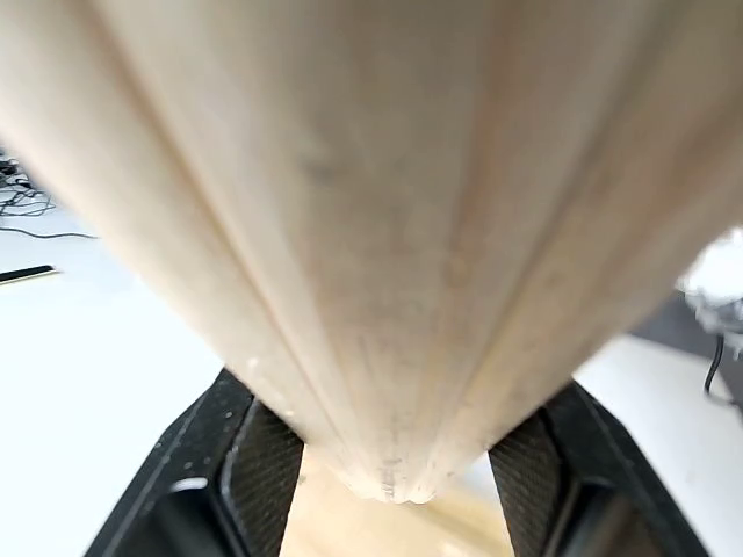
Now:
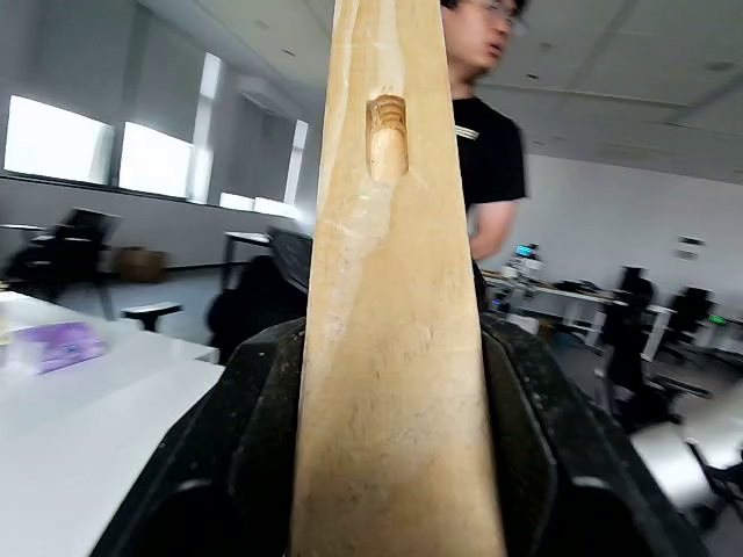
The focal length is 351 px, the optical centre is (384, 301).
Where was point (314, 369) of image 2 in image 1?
moved
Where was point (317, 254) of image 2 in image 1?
moved
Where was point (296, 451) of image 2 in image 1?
on the gripper
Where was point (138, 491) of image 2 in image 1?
on the gripper
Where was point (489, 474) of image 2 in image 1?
moved
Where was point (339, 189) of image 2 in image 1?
moved
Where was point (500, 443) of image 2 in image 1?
on the gripper
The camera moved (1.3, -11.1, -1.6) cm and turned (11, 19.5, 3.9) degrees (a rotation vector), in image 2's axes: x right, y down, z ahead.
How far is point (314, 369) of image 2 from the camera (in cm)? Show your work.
Same point in image 1: it moved, so can't triangulate
Depth ≈ 6.6 cm
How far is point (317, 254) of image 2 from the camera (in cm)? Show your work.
Same point in image 1: it moved, so can't triangulate
Depth ≈ 7.6 cm
